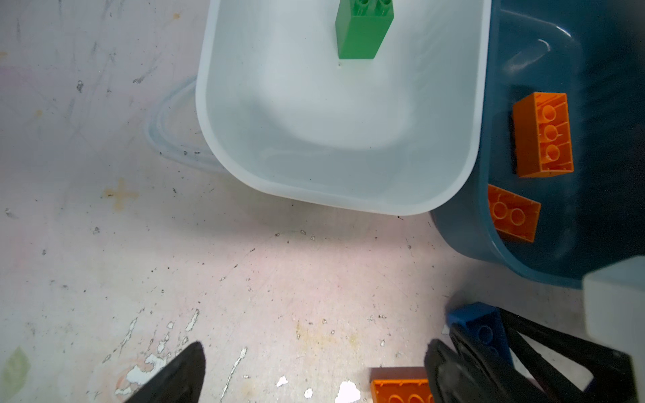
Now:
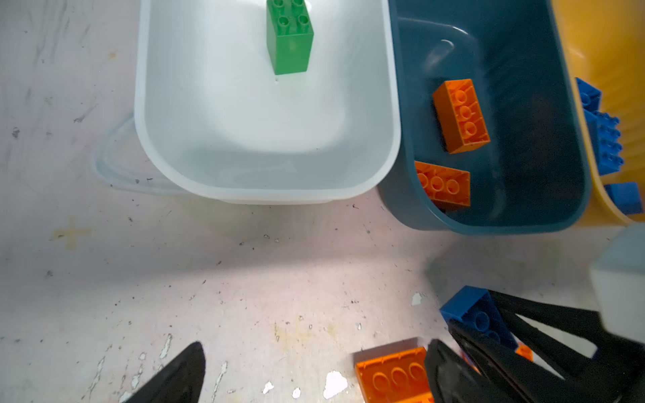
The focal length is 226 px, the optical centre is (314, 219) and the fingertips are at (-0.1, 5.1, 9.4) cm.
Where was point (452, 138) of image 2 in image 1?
[527, 160]
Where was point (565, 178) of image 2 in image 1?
out of view
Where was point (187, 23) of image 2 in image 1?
out of view
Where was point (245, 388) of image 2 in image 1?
[260, 377]
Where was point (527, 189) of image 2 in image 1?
[605, 236]
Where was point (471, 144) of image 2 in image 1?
[550, 172]
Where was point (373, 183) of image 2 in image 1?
[435, 205]
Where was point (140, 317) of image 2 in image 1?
[172, 287]
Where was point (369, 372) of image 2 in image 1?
[385, 393]
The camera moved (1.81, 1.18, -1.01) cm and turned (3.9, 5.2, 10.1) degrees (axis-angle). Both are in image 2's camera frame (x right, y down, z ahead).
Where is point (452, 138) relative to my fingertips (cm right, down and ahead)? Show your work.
Match in image 1: (527, 160)
Lens distortion: small
Corrected for the turn = (527, 160) rotated by (-3.9, -5.2, -10.1) degrees = (477, 149)
Shift in x = 477 − 452 = 25 px
Pixels from centre = 477 − 314 = 163 px
Depth = (focal length × move right − pixels from centre × move ahead) ÷ shift = (226 × 1.81 − 163 × (-1.01)) ÷ 25 = (409.06 − (-164.63)) ÷ 25 = 573.69 ÷ 25 = 22.9 cm
Right of the camera ≈ 14.1 cm
Down from the camera ≈ -7.7 cm
Offset = (right, down, depth) − fingertips = (14.1, -7.7, 22.9) − (-0.1, 5.1, 9.4) = (14.2, -12.8, 13.5) cm
Would the fingertips close on that exact spot? no
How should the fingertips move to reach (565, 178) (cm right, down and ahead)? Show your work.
Match in image 1: out of view, so can't triangulate
Depth ≈ 19.0 cm
Right of the camera ≈ 21.2 cm
Down from the camera ≈ -3.3 cm
Offset = (right, down, depth) − fingertips = (21.2, -3.3, 19.0) − (-0.1, 5.1, 9.4) = (21.3, -8.4, 9.6) cm
Would the fingertips close on that exact spot? no
